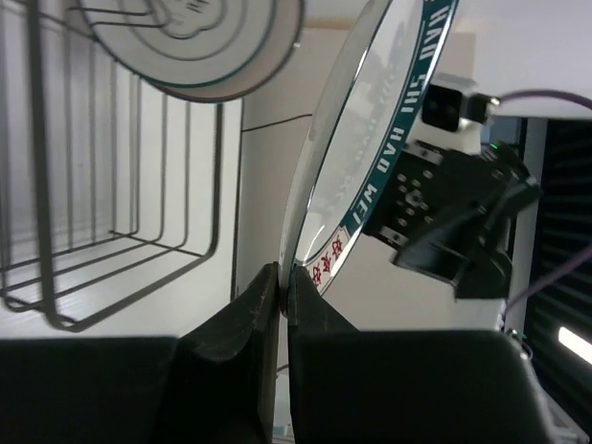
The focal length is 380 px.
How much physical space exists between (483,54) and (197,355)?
1278 mm

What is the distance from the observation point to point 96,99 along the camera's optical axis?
37.2cm

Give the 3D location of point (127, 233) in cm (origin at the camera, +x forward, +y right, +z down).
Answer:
(44.5, -19.9, 1.3)

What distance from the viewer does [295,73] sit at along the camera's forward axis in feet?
3.375

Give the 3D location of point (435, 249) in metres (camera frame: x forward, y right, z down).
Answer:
(0.270, 0.101, 0.020)

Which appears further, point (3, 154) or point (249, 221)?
point (249, 221)

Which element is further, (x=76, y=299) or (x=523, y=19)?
(x=523, y=19)

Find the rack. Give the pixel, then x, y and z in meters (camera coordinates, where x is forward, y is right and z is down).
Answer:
[106,185], at (0.400, -0.201, -0.039)

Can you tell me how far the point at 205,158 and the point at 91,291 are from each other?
0.317 m

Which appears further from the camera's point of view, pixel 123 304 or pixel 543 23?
pixel 543 23

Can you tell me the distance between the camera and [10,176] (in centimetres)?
28.8

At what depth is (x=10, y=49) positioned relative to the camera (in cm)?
27.9

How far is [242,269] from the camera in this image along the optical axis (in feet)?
3.591

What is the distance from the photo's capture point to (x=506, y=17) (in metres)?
0.932

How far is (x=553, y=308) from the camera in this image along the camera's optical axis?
3.069 metres

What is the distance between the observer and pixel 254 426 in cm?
6.9

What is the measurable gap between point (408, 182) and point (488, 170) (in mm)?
68

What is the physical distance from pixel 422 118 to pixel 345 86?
23.8 centimetres
